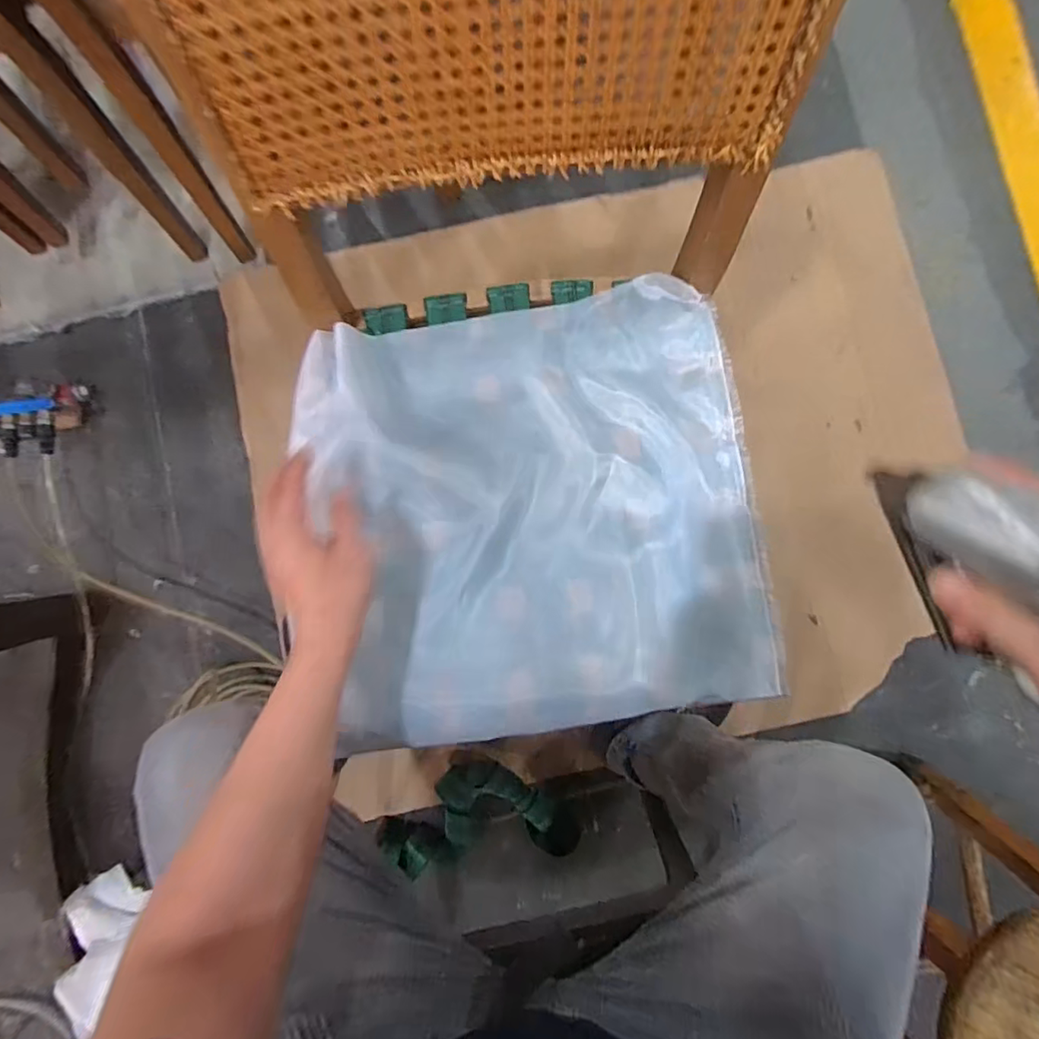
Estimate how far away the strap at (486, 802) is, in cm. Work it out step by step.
Edge pixels: (376, 839), (571, 810)
Actual span: about 31.5 cm
Span in pixels = sqrt((571 - 376)^2 + (839 - 810)^2) = 197 px
Focal length: about 570 px
Depth = focal length * actual span / span in pixels = 570 * 31.5 / 197 = 91.1 cm
